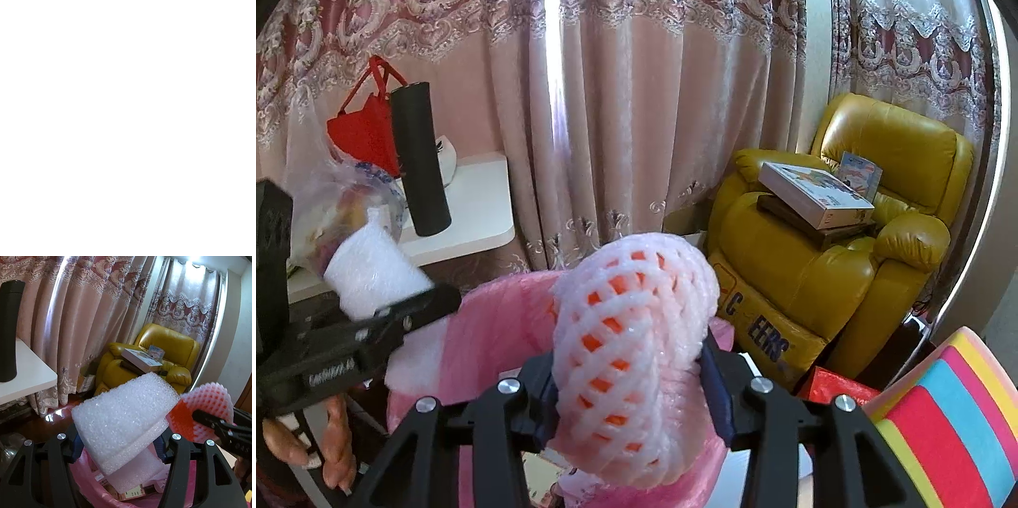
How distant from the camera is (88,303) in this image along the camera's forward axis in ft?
2.45

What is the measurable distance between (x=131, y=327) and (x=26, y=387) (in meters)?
1.42

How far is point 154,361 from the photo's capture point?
117.1 centimetres

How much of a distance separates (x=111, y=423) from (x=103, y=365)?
109.6 cm

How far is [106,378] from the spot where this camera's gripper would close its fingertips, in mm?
967

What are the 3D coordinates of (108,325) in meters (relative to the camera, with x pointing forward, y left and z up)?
(1.168, 0.186, 0.606)

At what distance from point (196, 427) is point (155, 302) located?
1914 mm

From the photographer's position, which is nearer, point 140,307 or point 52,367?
point 52,367

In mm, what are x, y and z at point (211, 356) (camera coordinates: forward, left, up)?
(1226, -1096, 324)

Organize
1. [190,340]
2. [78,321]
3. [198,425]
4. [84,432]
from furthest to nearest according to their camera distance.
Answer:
[190,340]
[78,321]
[198,425]
[84,432]

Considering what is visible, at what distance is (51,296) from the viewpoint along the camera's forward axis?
1.395 ft

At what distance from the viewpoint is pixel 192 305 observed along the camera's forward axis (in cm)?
130.0

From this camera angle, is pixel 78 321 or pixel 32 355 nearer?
pixel 32 355

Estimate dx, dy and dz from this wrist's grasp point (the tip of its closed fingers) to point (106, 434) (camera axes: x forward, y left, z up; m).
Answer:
(-0.062, 0.005, 0.005)

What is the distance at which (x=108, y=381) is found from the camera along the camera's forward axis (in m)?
1.06

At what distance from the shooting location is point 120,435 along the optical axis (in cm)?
6.7

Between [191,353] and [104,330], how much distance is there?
1.07 metres

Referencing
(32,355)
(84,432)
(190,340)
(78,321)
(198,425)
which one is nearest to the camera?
(84,432)

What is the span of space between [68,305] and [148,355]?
0.93 meters

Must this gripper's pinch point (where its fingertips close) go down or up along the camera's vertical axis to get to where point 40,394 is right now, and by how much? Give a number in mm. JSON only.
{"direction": "down", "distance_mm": 47}

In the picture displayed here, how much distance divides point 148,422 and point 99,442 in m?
0.03

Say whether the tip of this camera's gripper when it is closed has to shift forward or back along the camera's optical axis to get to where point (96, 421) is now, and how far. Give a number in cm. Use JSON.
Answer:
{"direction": "back", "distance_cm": 5.8}

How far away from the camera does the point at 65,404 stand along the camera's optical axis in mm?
998

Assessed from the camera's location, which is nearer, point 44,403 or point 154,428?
point 154,428

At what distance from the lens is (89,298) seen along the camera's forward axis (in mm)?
732

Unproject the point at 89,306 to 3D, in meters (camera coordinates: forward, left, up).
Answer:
(0.767, 0.279, 0.598)

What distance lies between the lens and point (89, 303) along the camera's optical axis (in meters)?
0.75
